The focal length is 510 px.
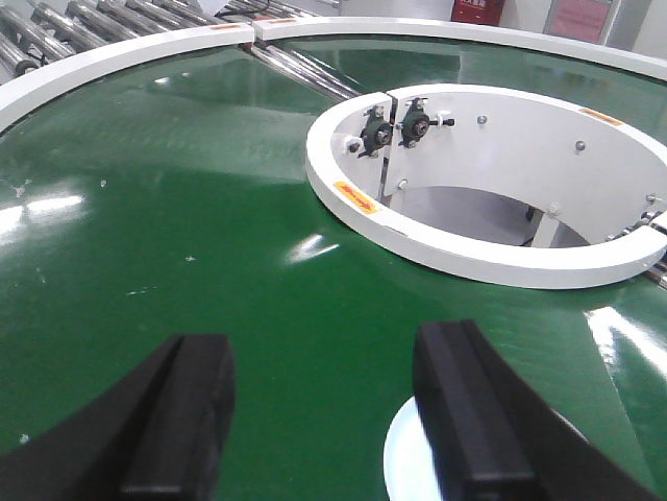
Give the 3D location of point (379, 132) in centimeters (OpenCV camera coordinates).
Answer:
(10.6, -18.8, 99.6)

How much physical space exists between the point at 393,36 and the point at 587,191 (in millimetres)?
760

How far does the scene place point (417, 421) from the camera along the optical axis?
17.97 inches

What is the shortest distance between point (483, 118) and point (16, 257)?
0.899 meters

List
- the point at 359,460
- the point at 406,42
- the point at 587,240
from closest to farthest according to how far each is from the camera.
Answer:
the point at 359,460 < the point at 587,240 < the point at 406,42

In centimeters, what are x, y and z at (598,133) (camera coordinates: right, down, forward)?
(52.3, -18.5, 99.4)

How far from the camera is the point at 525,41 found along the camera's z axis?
1494mm

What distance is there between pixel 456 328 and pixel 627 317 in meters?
0.583

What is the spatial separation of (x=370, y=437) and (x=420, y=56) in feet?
3.741

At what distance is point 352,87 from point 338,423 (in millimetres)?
853

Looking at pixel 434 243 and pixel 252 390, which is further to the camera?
pixel 434 243

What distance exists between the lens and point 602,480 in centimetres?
7.3

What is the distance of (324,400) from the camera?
47.8cm

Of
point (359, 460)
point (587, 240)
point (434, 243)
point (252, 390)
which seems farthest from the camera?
point (587, 240)

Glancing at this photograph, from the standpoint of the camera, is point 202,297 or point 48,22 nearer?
point 202,297

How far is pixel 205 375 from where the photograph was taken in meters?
0.105

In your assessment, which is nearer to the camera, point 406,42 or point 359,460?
point 359,460

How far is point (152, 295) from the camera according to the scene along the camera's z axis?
0.569m

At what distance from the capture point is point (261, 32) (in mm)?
1358

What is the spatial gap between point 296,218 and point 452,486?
63.0cm

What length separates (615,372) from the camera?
1.741ft

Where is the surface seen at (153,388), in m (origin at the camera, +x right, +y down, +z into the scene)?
(-0.033, 0.030, 0.098)

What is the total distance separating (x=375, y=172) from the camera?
3.561ft
